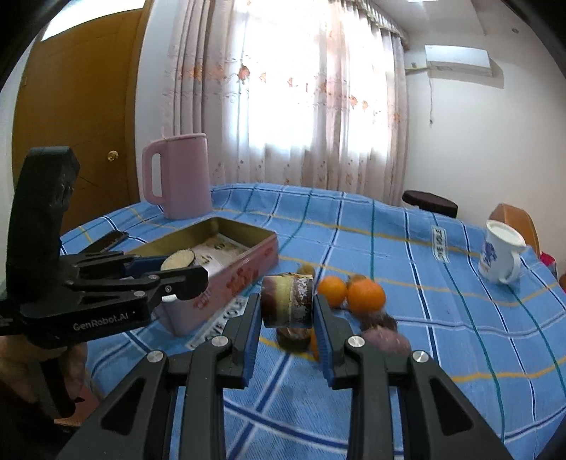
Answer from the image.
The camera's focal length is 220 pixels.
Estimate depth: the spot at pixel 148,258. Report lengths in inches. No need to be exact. 6 inches.
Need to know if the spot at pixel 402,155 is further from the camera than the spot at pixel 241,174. Yes.
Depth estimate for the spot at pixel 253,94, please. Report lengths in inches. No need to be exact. 40 inches.
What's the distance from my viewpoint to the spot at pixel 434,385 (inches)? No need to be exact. 2 inches.
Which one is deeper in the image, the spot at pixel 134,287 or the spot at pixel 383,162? The spot at pixel 383,162.
